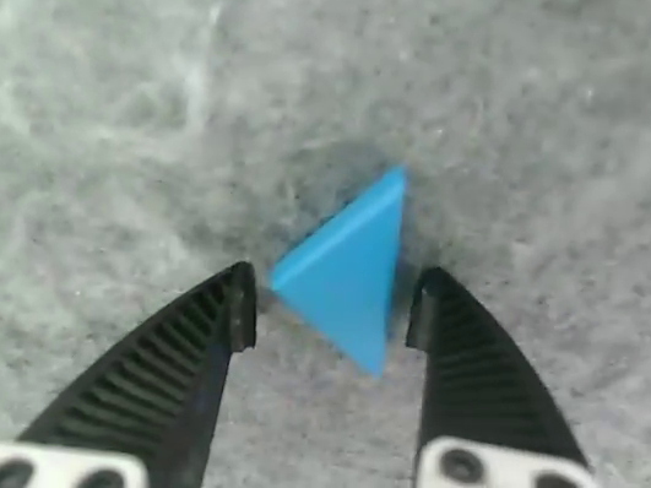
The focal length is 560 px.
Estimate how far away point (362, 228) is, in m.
0.109
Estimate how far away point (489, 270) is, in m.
0.120
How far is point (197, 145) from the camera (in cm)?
10.9
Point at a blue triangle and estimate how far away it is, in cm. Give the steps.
Position in the image: (348, 269)
Endpoints: (285, 256), (396, 272)
Span in pixels = √((396 - 285)² + (272 - 256)²) = 112 px
Physical span ≈ 2.3 cm
Depth = focal length · physical span / span in pixels = 560 · 2.3 / 112 = 11.5 cm
